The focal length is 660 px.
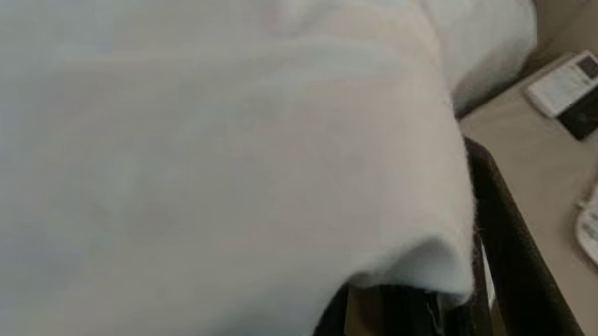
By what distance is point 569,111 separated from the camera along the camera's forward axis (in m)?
0.85

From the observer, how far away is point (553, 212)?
72.3 cm

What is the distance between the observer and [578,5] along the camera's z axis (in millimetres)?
970

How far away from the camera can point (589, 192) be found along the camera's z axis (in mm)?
771

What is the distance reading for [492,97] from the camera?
878 mm

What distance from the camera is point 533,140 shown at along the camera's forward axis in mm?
782

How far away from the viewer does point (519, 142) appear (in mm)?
767

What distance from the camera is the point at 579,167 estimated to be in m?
0.79
